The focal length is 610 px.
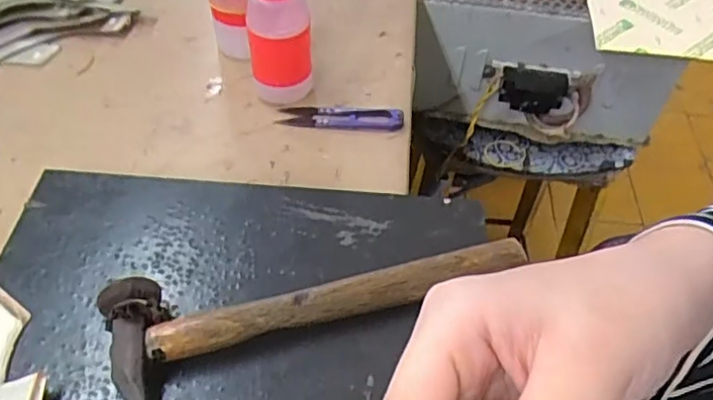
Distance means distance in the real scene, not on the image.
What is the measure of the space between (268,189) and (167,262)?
8.2cm

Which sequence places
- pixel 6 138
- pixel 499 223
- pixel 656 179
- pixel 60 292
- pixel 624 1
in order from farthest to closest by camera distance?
1. pixel 656 179
2. pixel 499 223
3. pixel 624 1
4. pixel 6 138
5. pixel 60 292

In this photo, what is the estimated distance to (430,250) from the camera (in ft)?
1.280

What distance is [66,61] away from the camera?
524 mm

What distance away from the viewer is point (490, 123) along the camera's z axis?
0.742 meters

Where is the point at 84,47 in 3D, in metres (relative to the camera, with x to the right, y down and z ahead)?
(-0.238, -0.134, 0.535)

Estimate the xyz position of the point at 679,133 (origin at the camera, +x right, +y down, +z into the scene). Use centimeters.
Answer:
(87.5, -18.1, 165.4)

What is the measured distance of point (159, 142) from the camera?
469 millimetres

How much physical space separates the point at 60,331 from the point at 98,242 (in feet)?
0.200

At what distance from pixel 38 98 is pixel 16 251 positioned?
0.581 ft

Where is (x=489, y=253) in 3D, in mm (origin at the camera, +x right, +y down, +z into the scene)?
(80, 32, 365)

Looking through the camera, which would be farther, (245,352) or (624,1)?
(624,1)

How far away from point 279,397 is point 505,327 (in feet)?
0.600

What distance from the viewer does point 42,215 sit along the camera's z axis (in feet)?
1.287

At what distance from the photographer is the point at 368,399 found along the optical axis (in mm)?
325

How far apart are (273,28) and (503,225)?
0.897 meters

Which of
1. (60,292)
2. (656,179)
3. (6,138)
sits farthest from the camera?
(656,179)

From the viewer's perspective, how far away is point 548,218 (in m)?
1.321

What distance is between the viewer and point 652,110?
0.723 metres

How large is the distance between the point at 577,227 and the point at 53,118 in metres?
0.638

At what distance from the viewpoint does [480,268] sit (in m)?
0.360

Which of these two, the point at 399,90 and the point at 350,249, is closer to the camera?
the point at 350,249

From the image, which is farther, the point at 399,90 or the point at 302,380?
the point at 399,90
